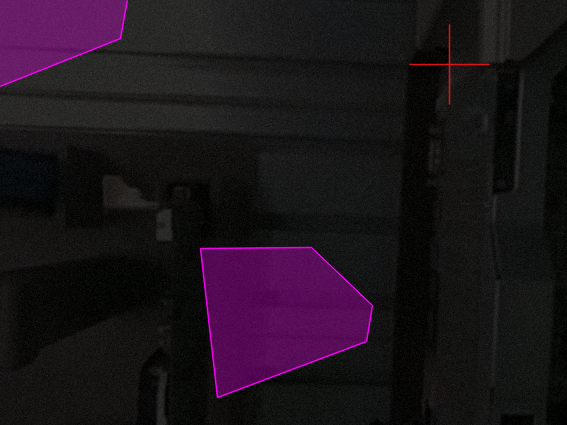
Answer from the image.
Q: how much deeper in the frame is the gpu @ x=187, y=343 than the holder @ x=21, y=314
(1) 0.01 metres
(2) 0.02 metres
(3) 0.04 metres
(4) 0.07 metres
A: (4) 0.07 metres
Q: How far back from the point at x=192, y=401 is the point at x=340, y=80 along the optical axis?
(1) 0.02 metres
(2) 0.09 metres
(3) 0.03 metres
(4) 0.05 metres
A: (4) 0.05 metres
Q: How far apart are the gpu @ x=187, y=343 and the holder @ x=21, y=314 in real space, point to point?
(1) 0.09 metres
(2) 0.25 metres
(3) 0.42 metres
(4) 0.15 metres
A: (1) 0.09 metres
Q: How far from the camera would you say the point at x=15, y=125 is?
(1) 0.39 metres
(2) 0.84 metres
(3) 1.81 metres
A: (1) 0.39 metres
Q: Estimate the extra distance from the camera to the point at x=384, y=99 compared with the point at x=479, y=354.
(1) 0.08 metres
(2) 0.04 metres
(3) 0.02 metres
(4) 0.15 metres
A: (4) 0.15 metres
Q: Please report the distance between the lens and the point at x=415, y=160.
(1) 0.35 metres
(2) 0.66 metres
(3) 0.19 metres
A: (1) 0.35 metres
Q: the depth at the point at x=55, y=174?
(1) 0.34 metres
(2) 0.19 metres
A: (1) 0.34 metres
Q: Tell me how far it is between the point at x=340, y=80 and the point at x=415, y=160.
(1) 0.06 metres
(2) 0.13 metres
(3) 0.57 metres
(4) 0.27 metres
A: (1) 0.06 metres
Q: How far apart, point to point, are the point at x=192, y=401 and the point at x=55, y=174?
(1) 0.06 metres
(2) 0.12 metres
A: (2) 0.12 metres
